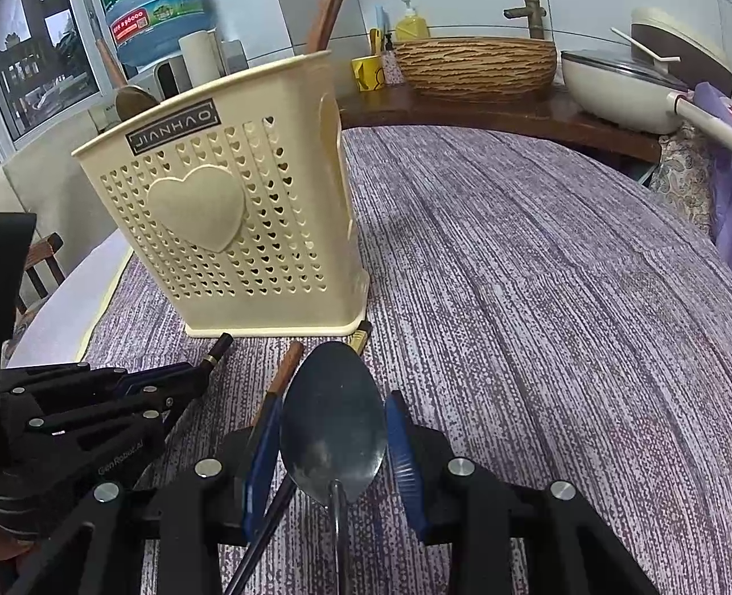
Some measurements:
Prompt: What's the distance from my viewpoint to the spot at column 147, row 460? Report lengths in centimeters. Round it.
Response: 10

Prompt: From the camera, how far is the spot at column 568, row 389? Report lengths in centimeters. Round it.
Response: 16

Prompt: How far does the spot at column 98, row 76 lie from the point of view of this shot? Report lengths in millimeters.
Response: 640

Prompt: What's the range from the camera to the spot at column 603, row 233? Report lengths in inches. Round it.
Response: 10

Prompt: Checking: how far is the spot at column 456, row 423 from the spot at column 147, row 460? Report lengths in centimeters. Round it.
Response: 14

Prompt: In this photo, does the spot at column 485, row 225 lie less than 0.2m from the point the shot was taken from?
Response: No.

